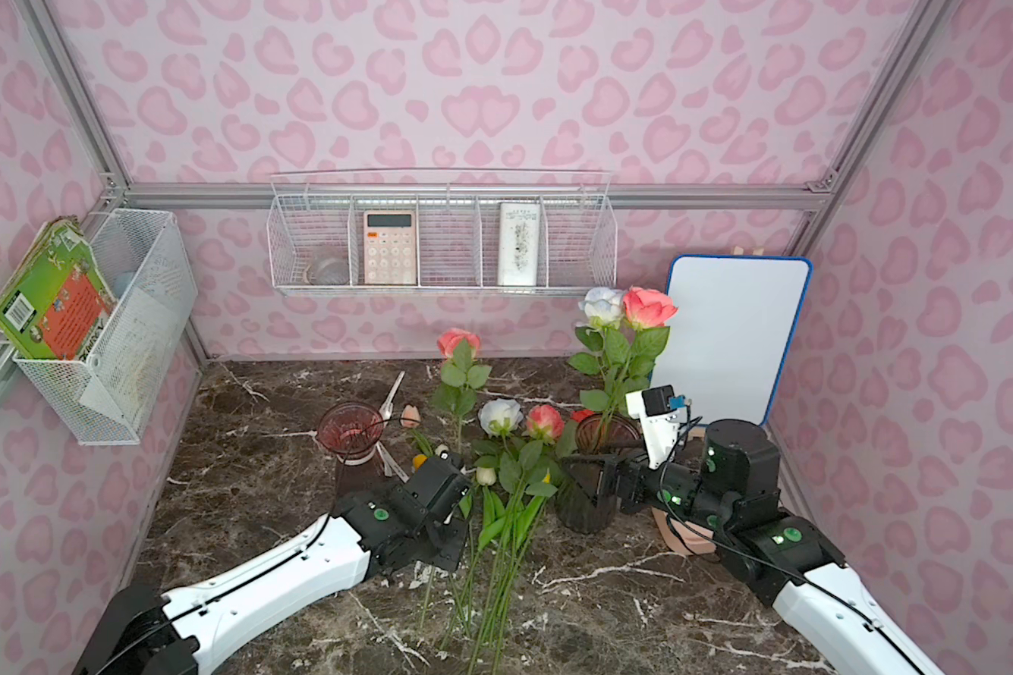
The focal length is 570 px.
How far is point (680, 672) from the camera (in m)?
0.824
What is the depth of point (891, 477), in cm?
88.4
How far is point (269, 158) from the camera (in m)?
0.945
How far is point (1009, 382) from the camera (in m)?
0.714
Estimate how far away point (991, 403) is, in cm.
72.5
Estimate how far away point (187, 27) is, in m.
0.797
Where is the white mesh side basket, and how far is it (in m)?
(111, 394), 0.737 m
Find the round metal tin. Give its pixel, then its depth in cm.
(328, 271), 95.0 cm
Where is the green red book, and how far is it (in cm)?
(62, 299), 74.3 cm
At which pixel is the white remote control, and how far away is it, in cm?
(518, 223), 93.7 cm
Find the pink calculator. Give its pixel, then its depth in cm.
(389, 237), 95.5 cm
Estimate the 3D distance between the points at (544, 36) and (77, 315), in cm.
76.3
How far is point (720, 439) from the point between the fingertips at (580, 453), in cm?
19.8
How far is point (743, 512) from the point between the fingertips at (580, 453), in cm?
21.4
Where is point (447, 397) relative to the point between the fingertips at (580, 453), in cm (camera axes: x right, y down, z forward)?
-17.2, -7.6, 18.5
